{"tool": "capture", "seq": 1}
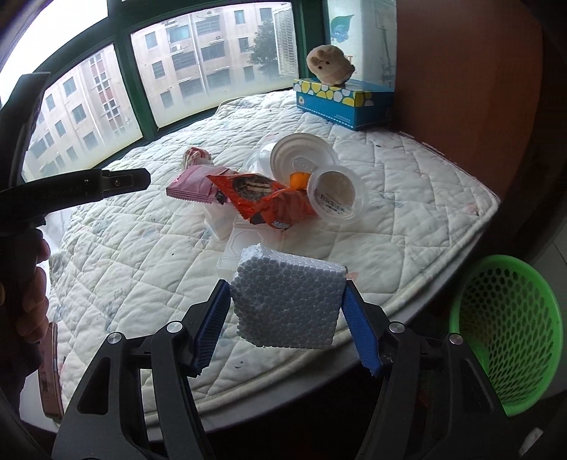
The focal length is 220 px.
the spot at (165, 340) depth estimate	6.4 cm
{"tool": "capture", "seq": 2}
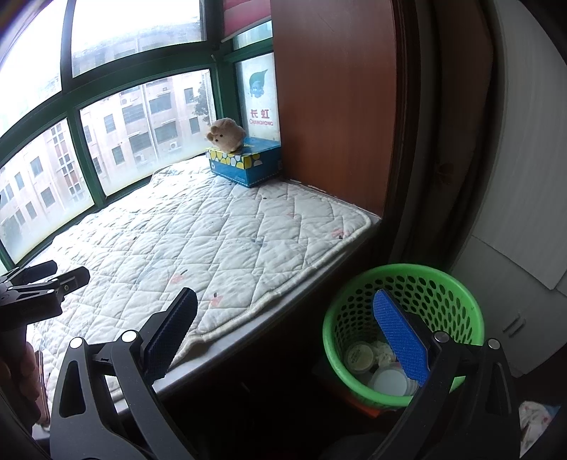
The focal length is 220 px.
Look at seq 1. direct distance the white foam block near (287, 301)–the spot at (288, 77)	85.1 cm
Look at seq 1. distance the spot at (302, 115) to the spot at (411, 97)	27.5 cm
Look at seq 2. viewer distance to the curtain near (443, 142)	46.6 cm
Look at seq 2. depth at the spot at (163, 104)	66.2 cm
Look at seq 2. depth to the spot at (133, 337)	6.1 cm
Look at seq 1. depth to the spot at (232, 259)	22.7 cm
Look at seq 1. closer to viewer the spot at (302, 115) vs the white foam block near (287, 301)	The white foam block near (287, 301)
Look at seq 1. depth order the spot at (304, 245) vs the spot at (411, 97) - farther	The spot at (411, 97)
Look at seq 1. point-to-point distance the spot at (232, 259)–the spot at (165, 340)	16.3 cm
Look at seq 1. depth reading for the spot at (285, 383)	14.5 cm
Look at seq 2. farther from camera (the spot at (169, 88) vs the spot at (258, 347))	The spot at (169, 88)
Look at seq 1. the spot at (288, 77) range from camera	69.6 cm
